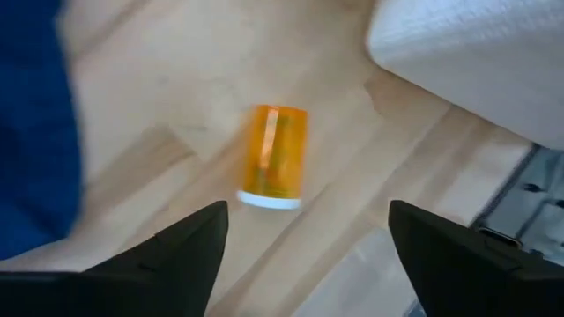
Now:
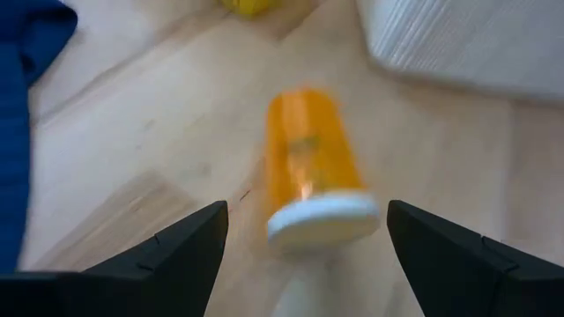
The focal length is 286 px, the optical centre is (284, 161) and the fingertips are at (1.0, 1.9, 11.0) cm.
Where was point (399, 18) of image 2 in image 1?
[396, 39]
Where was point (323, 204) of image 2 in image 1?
[271, 202]
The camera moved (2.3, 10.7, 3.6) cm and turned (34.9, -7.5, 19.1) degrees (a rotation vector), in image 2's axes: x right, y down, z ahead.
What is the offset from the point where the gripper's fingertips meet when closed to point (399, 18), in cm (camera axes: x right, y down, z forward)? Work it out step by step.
In image 1: (396, 39)
Lens distortion: small
With the camera's turn undone = (396, 39) rotated by (-34.9, 7.5, -19.1) degrees = (412, 182)
Disparity in y = 182 - 18 = 164 px
Pixels from centre = 182 - 161 = 21 px
Depth = (focal length * move down - pixels from centre * move ahead) / disparity = (286 * 10.7 - 21 * 3.6) / 164 = (3060.2 - 75.6) / 164 = 2984.6 / 164 = 18.2 cm
Right of the camera = (x - centre x) * depth / focal length = (399 - 284) * 18.2 / 286 = 7.3 cm
Down from the camera = (y - centre y) * depth / focal length = (18 - 161) * 18.2 / 286 = -9.1 cm
From the fingertips = (right, down, depth) - fingertips = (7.3, -9.1, 18.2) - (1.0, 1.9, 11.0) = (6.3, -11.0, 7.2) cm
Would the fingertips close on that exact spot? no
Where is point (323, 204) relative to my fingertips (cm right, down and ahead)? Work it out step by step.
In image 1: (271, 202)
Lens distortion: small
With the camera's turn undone = (271, 202) rotated by (-34.9, 7.5, -19.1) degrees = (367, 421)
Disparity in y = 421 - 204 = 217 px
Pixels from centre = 421 - 161 = 260 px
Depth = (focal length * move down - pixels from centre * move ahead) / disparity = (286 * 10.7 - 260 * 3.6) / 217 = (3060.2 - 936) / 217 = 2124.2 / 217 = 9.8 cm
Right of the camera = (x - centre x) * depth / focal length = (323 - 284) * 9.8 / 286 = 1.3 cm
Down from the camera = (y - centre y) * depth / focal length = (204 - 161) * 9.8 / 286 = 1.5 cm
From the fingertips = (right, down, depth) - fingertips = (1.3, 1.5, 9.8) - (1.0, 1.9, 11.0) = (0.3, -0.4, -1.2) cm
Would the fingertips close on that exact spot? yes
